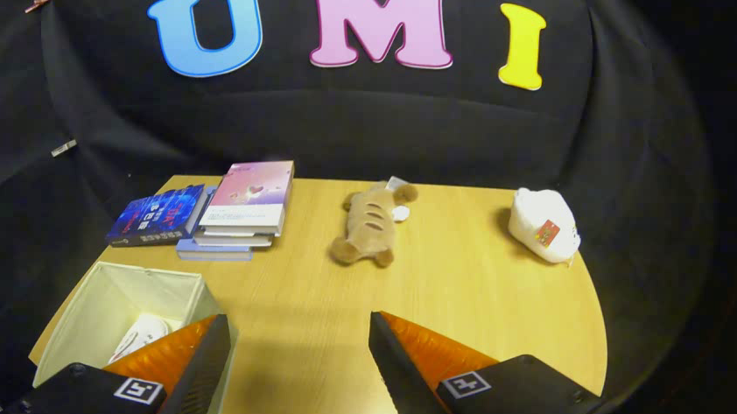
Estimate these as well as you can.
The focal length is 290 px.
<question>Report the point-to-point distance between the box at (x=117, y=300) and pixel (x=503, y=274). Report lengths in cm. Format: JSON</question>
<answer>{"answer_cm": 69.9}</answer>
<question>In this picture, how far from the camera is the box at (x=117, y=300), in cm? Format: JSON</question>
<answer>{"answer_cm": 30.3}</answer>
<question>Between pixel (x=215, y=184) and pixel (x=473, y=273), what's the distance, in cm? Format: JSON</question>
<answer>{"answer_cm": 70.9}</answer>
